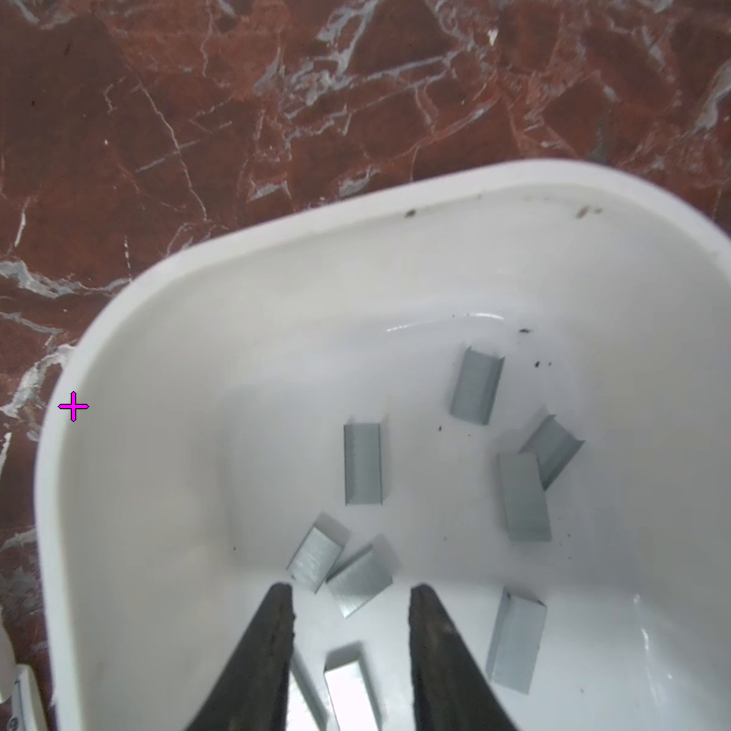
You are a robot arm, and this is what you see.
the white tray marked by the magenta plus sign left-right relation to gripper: Left
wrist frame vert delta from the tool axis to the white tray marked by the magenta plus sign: 1.5 inches up
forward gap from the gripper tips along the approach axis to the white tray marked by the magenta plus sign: 0.7 inches
